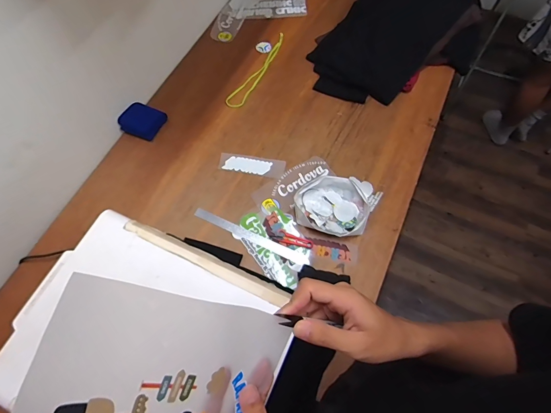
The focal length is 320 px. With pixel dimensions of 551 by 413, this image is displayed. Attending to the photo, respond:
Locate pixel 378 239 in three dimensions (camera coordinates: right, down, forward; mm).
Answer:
(272, 88, 852)

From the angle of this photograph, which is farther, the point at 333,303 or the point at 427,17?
the point at 427,17

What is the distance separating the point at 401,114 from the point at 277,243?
23.10 inches

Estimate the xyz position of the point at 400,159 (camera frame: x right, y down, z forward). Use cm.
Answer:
(38.3, -14.3, 98.3)

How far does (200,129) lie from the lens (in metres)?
1.046

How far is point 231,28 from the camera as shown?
1238mm

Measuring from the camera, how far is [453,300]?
155.3 centimetres

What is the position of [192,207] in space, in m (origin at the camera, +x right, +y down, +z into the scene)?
(-0.242, 0.002, 0.940)

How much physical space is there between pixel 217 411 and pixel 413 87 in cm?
109.3

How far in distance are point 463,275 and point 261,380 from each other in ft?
5.338

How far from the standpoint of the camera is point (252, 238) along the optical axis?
34.90 inches

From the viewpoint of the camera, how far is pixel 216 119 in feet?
3.453

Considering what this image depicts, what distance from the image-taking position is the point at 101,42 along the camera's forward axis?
923mm

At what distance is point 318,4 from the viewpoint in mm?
1253

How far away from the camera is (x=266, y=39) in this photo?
1.208 metres

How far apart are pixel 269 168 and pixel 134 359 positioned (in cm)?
77.6

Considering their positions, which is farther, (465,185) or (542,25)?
(465,185)

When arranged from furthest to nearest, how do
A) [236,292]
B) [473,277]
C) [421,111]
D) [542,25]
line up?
[473,277] > [542,25] > [421,111] > [236,292]

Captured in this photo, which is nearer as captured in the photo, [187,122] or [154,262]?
[154,262]

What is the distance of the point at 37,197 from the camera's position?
2.943ft

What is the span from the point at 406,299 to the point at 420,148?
2.784ft

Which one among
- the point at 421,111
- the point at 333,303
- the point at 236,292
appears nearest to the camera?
the point at 333,303

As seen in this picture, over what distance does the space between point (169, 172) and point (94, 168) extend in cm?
24.5
